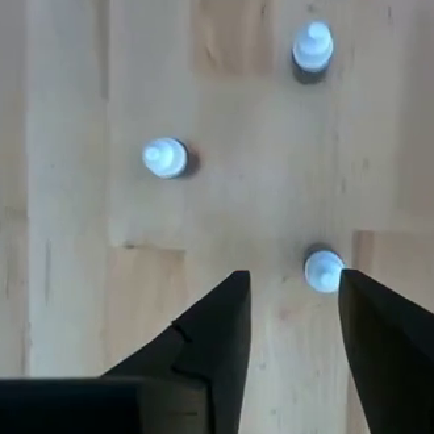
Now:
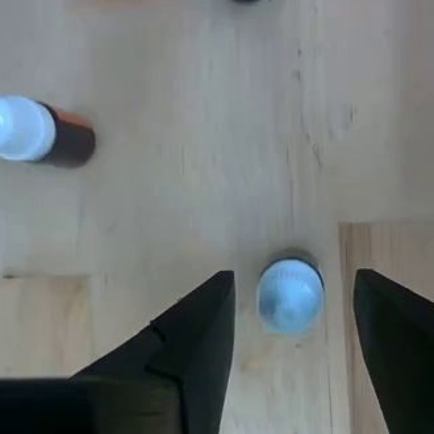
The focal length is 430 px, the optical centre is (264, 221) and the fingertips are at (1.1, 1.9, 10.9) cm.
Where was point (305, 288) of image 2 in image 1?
[331, 268]
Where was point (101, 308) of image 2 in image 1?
[192, 274]
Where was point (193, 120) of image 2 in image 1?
[266, 156]
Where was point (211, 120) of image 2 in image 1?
[277, 157]
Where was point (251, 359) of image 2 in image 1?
[289, 312]
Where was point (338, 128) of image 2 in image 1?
[358, 170]
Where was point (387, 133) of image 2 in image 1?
[388, 177]
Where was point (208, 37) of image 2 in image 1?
[281, 105]
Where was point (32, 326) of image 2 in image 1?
[143, 282]
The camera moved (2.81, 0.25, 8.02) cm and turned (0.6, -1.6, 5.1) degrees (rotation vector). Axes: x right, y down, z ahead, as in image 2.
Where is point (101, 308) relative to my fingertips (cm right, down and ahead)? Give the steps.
Match in image 1: (192, 274)
Lens distortion: small
Corrected for the turn = (192, 274) rotated by (-0.6, 1.6, -5.1) degrees = (209, 284)
Parallax in x = 209 - 101 = 108 px
Pixels from centre = 209 - 264 = -55 px
Depth = (focal length × move right - pixels from centre × move ahead) / parallax = (430 × 2.81 - (-55) × 8.02) / 108 = (1208.3 - (-441.1)) / 108 = 1649.4 / 108 = 15.3 cm
Right of the camera = (x - centre x) × depth / focal length = (101 - 264) × 15.3 / 430 = -5.8 cm
Down from the camera = (y - centre y) × depth / focal length = (308 - 221) × 15.3 / 430 = 3.1 cm
Offset = (right, down, depth) - fingertips = (-5.8, 3.1, 15.3) - (1.1, 1.9, 10.9) = (-6.9, 1.2, 4.4) cm
Between the fingers? no
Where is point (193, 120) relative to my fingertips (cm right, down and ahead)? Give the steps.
Match in image 1: (266, 156)
Lens distortion: small
Corrected for the turn = (266, 156) rotated by (-0.6, 1.6, -5.1) degrees = (272, 160)
Parallax in x = 272 - 193 = 79 px
Pixels from centre = 272 - 264 = 8 px
Depth = (focal length × move right - pixels from centre × move ahead) / parallax = (430 × 2.81 - 8 × 8.02) / 79 = (1208.3 - 64.16) / 79 = 1144.14 / 79 = 14.5 cm
Right of the camera = (x - centre x) × depth / focal length = (193 - 264) × 14.5 / 430 = -2.4 cm
Down from the camera = (y - centre y) × depth / focal length = (120 - 221) × 14.5 / 430 = -3.4 cm
Offset = (right, down, depth) - fingertips = (-2.4, -3.4, 14.5) - (1.1, 1.9, 10.9) = (-3.5, -5.3, 3.6) cm
Between the fingers? no
